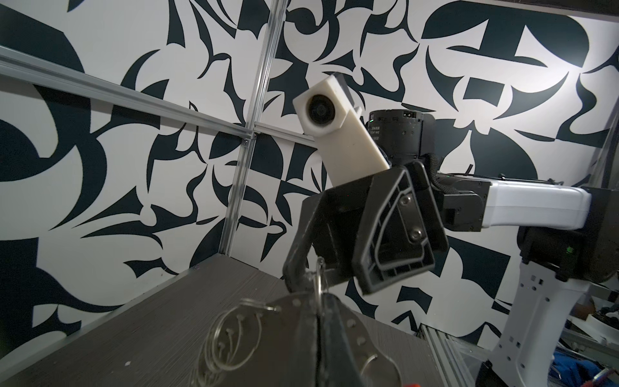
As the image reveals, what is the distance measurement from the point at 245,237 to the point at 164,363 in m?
0.454

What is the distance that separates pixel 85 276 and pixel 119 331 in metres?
0.115

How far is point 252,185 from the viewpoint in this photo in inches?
31.66

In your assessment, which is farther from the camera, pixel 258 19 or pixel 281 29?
pixel 281 29

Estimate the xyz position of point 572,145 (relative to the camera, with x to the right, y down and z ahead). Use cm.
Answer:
(70.9, -10.2, 59.8)

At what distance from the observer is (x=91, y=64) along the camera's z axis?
0.333 metres

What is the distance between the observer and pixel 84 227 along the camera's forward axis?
388mm

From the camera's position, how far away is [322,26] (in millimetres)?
721

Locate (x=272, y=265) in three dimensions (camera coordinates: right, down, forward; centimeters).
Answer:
(-16.7, 28.1, 80.5)

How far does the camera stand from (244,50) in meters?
0.654

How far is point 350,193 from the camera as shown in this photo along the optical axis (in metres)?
0.164

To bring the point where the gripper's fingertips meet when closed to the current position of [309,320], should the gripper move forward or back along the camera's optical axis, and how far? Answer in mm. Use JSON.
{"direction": "back", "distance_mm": 19}

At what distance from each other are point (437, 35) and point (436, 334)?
0.858 m

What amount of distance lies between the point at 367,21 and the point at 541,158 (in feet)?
2.101

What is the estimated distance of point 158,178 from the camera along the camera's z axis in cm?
50.3

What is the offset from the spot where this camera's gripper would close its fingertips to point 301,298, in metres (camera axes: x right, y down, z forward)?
(-0.006, -0.003, 0.004)

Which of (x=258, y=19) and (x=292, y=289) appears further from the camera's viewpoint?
(x=258, y=19)

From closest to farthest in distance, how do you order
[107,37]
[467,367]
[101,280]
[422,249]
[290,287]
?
[290,287], [422,249], [107,37], [101,280], [467,367]

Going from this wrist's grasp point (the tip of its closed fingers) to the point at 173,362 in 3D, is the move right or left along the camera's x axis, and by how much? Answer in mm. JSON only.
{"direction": "left", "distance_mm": 257}

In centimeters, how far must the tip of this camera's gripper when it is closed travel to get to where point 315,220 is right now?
5.6

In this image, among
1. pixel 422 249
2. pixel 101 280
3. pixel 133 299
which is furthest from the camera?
pixel 133 299

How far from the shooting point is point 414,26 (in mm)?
664

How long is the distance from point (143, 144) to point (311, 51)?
56.3 cm

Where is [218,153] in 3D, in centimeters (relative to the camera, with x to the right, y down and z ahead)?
(-31.0, -9.1, 67.7)

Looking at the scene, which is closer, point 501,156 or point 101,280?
point 101,280

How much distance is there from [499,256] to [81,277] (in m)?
1.016

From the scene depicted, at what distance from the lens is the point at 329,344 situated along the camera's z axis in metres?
0.066
